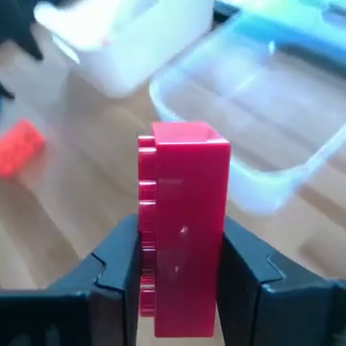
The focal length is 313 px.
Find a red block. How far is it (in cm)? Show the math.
Pixel: (184, 226)
Edges: (138, 230), (223, 230)
Size in the image = 223 - 138 = 85 px
Real size ≈ 2.4 cm
Distance from the camera = focal length × real size / size in the image = 313 × 2.4 / 85 = 8.8 cm
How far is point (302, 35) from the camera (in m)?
0.34
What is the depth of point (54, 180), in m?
0.34
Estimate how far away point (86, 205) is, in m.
0.31
